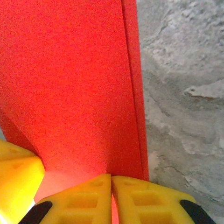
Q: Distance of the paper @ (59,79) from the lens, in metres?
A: 0.078m.
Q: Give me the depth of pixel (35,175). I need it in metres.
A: 0.108m.
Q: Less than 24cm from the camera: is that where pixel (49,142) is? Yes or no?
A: Yes.
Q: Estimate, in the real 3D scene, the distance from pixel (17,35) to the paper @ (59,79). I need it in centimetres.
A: 2.6cm.
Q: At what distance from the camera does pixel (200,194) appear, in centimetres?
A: 7.0cm.
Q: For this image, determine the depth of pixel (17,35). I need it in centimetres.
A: 7.8cm.
